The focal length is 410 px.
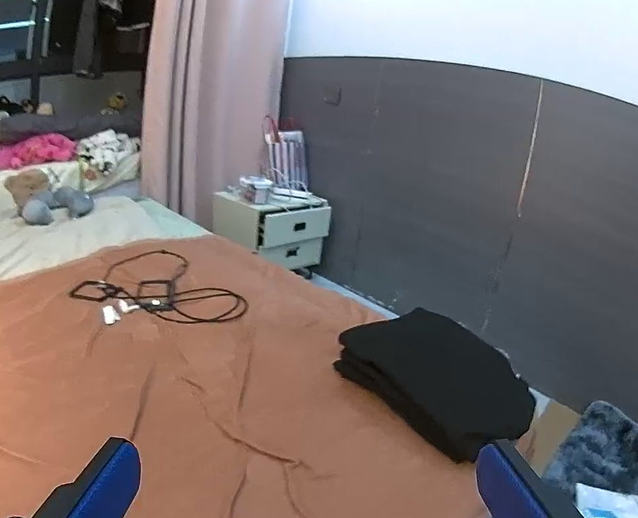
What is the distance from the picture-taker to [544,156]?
1217 millimetres

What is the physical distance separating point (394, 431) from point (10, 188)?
1615 millimetres

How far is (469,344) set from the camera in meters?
0.691

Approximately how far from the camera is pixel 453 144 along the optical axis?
4.738 ft

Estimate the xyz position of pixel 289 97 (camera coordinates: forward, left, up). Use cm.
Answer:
(195.5, 14.0, 81.8)

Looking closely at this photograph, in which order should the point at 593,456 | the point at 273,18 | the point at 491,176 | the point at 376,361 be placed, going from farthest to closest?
1. the point at 273,18
2. the point at 491,176
3. the point at 593,456
4. the point at 376,361

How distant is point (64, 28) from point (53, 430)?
2301 millimetres

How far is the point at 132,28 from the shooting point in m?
1.708

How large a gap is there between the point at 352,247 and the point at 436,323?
45.02 inches

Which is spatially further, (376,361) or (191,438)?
(376,361)

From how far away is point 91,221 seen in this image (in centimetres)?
125.4

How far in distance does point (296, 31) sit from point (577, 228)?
155.4 centimetres

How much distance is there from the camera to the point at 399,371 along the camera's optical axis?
0.601 metres

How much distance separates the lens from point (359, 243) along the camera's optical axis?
1.834 m

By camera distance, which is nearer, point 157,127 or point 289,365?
point 289,365

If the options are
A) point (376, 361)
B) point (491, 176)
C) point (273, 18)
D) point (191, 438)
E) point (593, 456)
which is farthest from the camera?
point (273, 18)

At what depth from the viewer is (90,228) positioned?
1.188 metres

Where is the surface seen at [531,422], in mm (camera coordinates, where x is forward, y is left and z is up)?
(552, -341, -246)

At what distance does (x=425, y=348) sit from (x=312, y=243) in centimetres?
124.6

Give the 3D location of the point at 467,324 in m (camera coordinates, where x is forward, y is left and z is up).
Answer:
(1.523, -0.584, -0.243)

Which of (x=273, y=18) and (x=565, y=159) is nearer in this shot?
(x=565, y=159)

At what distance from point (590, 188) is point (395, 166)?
777 mm

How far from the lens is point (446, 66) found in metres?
1.397
